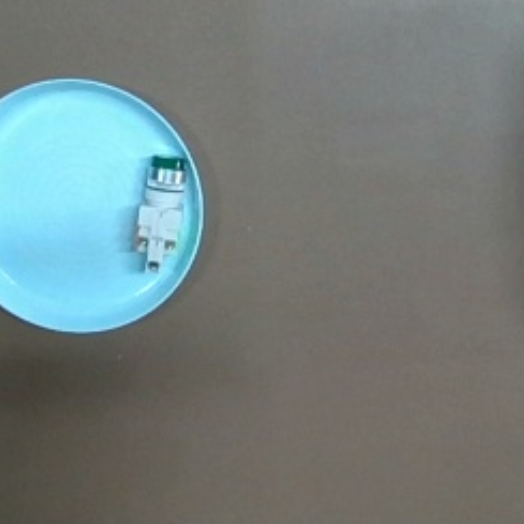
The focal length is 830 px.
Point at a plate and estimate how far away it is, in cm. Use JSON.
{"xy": [50, 165], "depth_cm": 60.3}
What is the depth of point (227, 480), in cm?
65.7
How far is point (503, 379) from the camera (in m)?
0.63
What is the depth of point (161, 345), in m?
0.63
